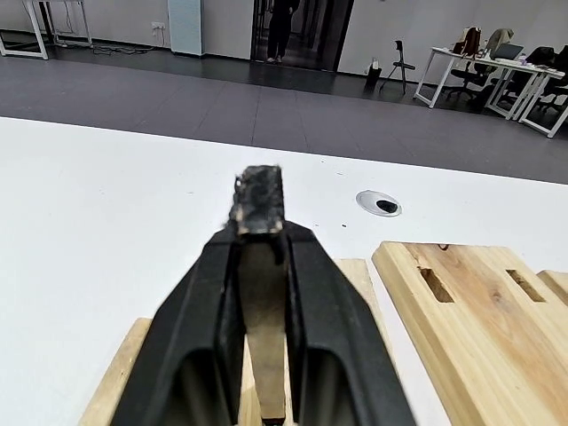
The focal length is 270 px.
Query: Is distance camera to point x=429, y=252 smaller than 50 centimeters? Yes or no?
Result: yes
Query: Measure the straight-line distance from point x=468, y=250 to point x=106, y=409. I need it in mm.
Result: My estimate is 313 millimeters.
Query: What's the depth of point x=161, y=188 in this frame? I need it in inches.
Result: 12.8 inches or so.
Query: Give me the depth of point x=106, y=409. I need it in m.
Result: Looks like 0.147 meters.
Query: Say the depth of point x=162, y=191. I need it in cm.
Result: 32.3 centimeters or so.
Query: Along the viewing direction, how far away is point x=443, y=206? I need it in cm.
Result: 37.7 centimeters or so.
